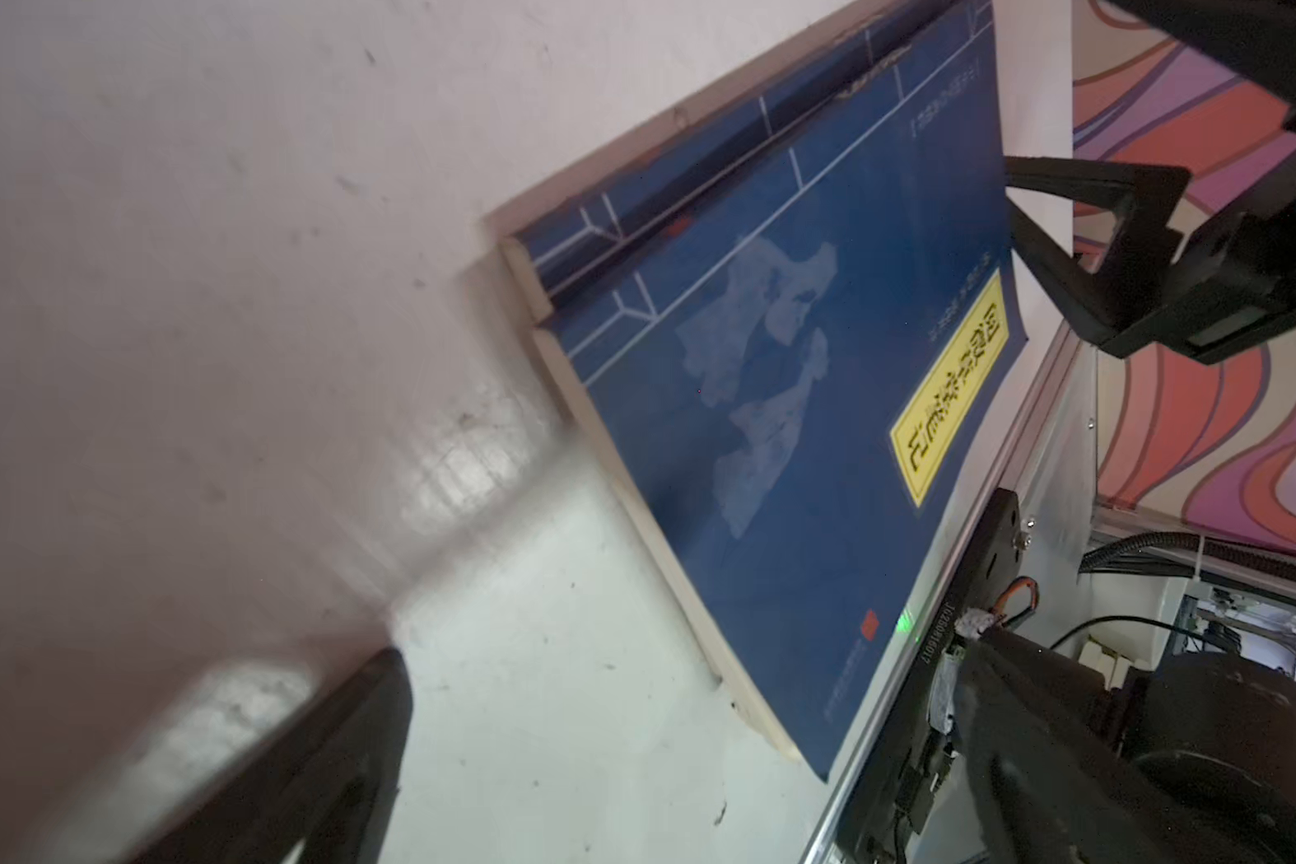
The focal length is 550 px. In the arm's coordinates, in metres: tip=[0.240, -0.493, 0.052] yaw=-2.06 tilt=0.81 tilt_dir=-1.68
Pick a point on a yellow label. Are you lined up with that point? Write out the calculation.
Yellow label: at (940, 403)
Going straight down, the gripper lands at: (563, 592)
Offset right in the picture ≈ 0.137 m
Offset up in the picture ≈ 0.019 m
Picture right, in the arm's axes = (cos(yaw), sin(yaw)) = (cos(-2.06), sin(-2.06)) = (-0.470, -0.883)
Picture up, in the arm's axes = (-sin(yaw), cos(yaw)) = (0.883, -0.470)
Move = offset right * picture right + offset up * picture up = 0.137 * (-0.470, -0.883) + 0.019 * (0.883, -0.470) = (-0.048, -0.130) m
Target = tip + move = (0.240, -0.493) + (-0.048, -0.130) = (0.192, -0.623) m
Length of the move = sqrt((-0.048)^2 + (-0.130)^2) = 0.139 m
Lined up (within 0.02 m)? 0.139 >= 0.02, so no
